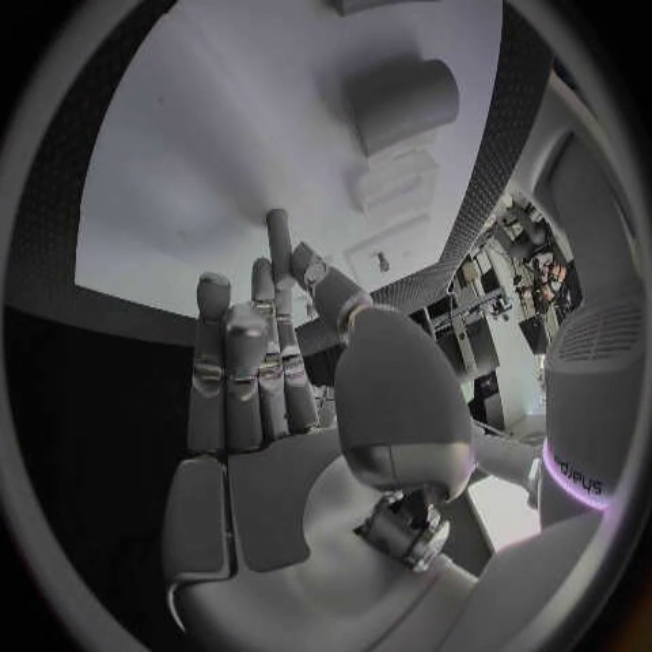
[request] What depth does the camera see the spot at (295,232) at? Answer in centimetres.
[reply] 15.8cm.
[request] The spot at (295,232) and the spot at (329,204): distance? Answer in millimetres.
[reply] 38mm.
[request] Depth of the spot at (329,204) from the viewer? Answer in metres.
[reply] 0.140m.
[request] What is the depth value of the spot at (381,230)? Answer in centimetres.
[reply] 18.1cm.
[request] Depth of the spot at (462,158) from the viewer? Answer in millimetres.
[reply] 111mm.
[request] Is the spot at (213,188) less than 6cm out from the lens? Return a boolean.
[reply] False
